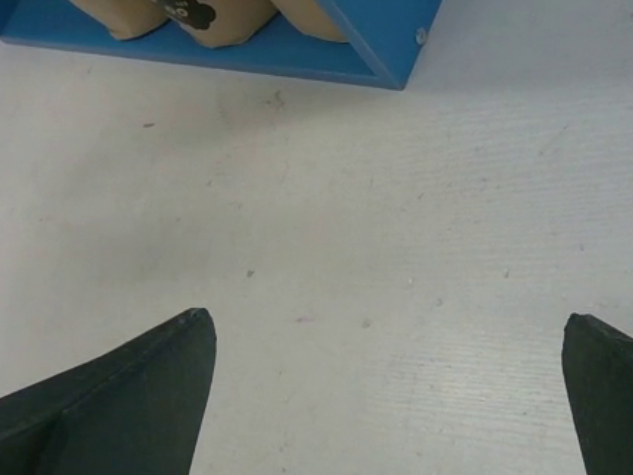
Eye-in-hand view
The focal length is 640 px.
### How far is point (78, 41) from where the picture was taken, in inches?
The camera is 24.1in from point (78, 41).

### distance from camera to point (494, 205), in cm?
33.0cm or so.

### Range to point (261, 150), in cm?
44.4cm from the camera.

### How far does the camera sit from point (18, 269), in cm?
55.0cm from the camera.

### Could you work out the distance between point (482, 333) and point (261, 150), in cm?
It's about 21.0cm.

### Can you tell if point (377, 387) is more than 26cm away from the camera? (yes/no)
yes

